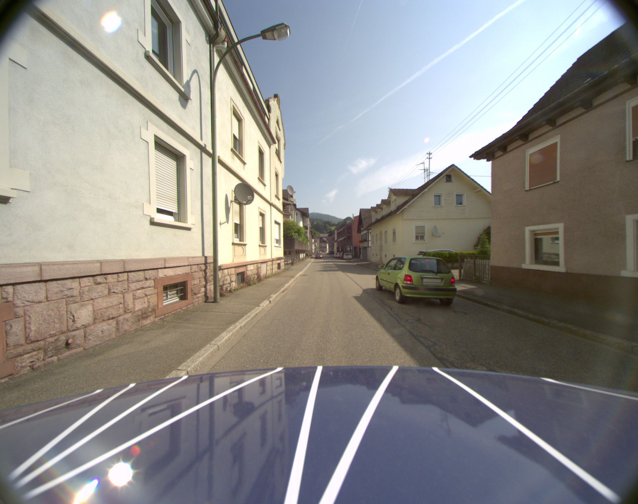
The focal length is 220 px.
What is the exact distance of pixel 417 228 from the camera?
19.9 meters

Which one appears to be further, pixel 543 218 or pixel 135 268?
pixel 543 218

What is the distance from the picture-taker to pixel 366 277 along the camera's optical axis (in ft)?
47.8

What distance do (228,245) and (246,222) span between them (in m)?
2.21

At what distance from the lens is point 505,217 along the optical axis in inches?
342

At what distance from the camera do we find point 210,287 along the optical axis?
6.78m

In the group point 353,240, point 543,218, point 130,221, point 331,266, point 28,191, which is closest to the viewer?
point 28,191

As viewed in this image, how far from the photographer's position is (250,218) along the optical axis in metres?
10.6

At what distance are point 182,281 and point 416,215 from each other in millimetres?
18969

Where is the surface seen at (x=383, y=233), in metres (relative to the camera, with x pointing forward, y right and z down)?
(26.71, 7.48, -2.47)

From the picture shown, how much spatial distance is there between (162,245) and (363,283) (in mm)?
9186

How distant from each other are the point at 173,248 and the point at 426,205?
64.7 feet

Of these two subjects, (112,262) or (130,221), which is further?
(130,221)

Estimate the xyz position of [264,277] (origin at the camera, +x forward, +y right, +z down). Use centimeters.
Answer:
(1255, -314, 130)

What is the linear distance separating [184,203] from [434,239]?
64.4 ft

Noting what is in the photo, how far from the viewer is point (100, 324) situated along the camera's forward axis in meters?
3.47

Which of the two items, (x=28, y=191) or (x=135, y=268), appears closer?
(x=28, y=191)

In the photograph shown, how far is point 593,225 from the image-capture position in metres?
5.91

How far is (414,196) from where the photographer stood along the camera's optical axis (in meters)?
19.4

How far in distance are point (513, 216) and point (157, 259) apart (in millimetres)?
11325

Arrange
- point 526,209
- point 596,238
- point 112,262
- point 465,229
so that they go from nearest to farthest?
point 112,262 → point 596,238 → point 526,209 → point 465,229

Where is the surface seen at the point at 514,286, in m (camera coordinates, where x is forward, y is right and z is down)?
(8.35, 7.23, 1.21)

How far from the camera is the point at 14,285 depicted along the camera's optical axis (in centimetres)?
250
